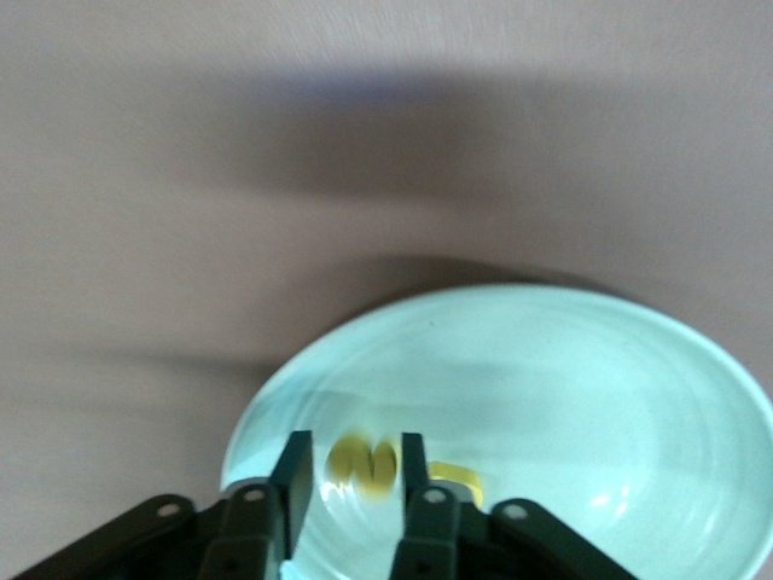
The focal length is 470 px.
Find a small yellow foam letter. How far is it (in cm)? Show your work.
Location: (364, 468)
Opposite edges: (356, 490), (368, 442)
Size in pixels = √((368 − 356)² + (490 − 442)²) = 49 px
Physical size ≈ 1.9 cm
Distance = focal length × physical size ÷ size in pixels = 470 × 1.9 ÷ 49 = 18.2 cm
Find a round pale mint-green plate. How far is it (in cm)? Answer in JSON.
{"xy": [628, 399], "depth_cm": 16.7}
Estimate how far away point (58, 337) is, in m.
0.173
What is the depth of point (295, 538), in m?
0.129
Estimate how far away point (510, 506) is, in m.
0.109
